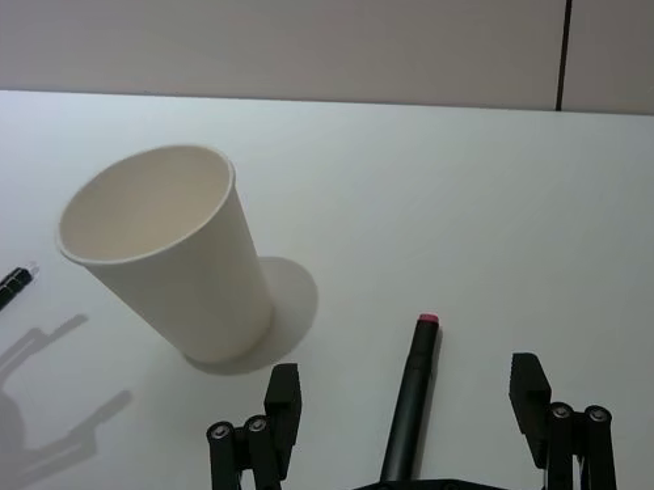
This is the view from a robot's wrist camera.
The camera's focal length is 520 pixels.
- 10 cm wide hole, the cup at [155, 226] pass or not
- yes
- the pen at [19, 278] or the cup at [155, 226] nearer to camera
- the cup
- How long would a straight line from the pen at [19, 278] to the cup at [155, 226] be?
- 17.1 cm
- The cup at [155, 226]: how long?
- 12.6 cm
